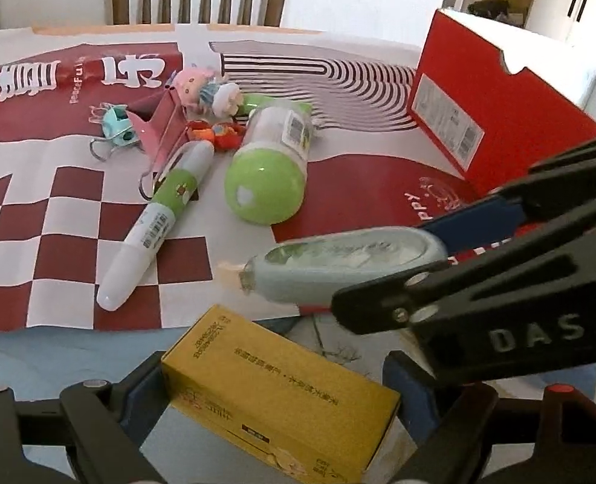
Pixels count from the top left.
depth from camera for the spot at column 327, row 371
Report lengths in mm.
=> 127 millimetres.
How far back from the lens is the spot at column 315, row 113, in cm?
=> 37.8 centimetres.
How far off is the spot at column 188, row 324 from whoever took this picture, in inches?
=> 8.2 inches.
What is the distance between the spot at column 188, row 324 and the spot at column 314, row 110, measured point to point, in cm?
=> 23.8 centimetres.
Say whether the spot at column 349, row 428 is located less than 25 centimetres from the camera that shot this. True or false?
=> True.
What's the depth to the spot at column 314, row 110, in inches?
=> 14.9 inches.
